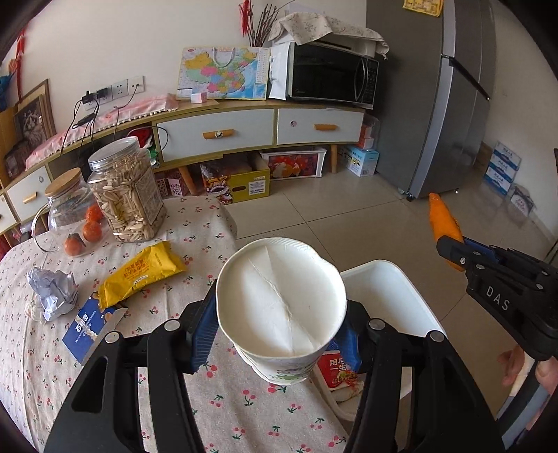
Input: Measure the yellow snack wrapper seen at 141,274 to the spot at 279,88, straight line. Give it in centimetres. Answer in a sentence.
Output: The vector from the yellow snack wrapper seen at 141,274 to the spot at 279,88 has a length of 83.3 cm.
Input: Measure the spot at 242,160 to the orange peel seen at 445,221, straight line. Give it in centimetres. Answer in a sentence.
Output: The vector from the spot at 242,160 to the orange peel seen at 445,221 has a length of 97.6 cm.
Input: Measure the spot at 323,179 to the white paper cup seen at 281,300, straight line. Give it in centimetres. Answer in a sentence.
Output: The vector from the spot at 323,179 to the white paper cup seen at 281,300 has a length of 108.6 cm.
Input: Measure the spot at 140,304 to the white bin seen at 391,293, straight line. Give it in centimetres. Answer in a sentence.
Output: The vector from the spot at 140,304 to the white bin seen at 391,293 has a length of 41.1 cm.
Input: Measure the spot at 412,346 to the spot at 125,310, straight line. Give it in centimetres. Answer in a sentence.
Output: The vector from the spot at 412,346 to the spot at 125,310 has a length of 28.3 cm.
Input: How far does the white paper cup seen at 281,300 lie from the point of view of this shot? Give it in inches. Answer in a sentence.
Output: Seen from the camera, the white paper cup seen at 281,300 lies at a depth of 3.2 in.
